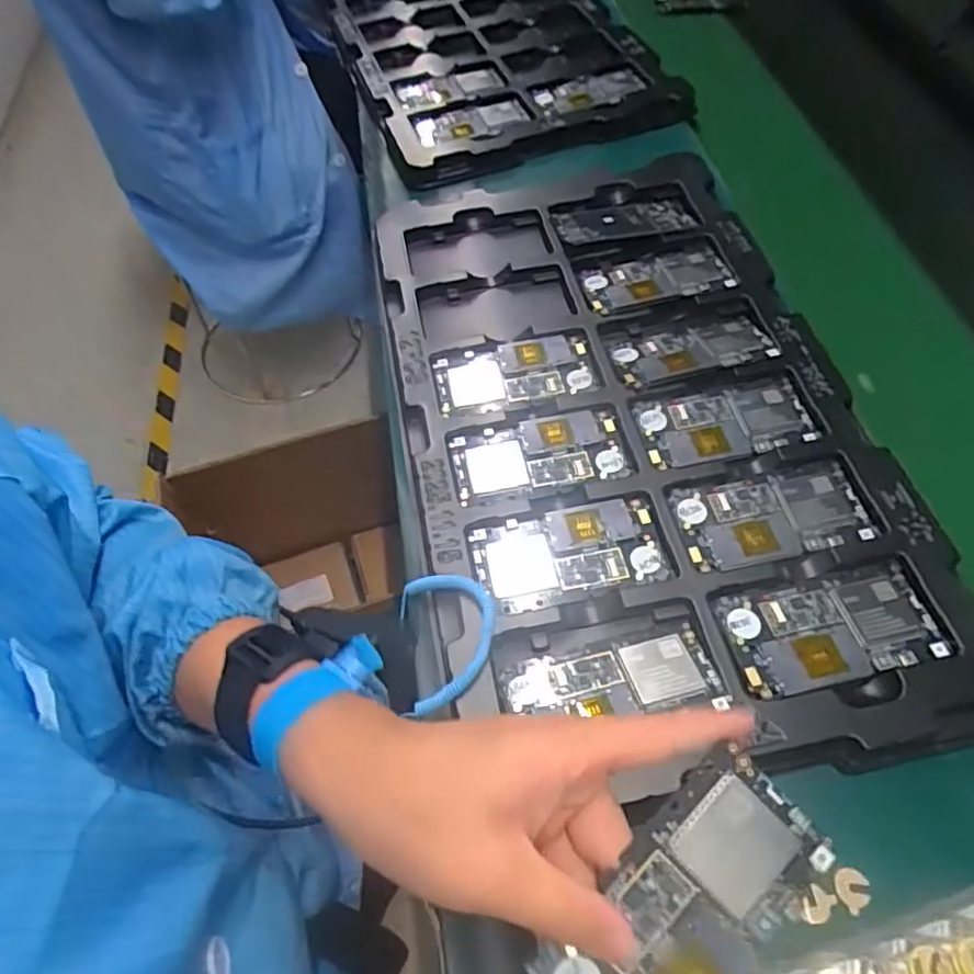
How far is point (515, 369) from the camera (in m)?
0.552
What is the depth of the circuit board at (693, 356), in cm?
55.0
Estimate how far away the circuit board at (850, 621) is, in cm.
41.9
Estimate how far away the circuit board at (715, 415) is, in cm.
51.3
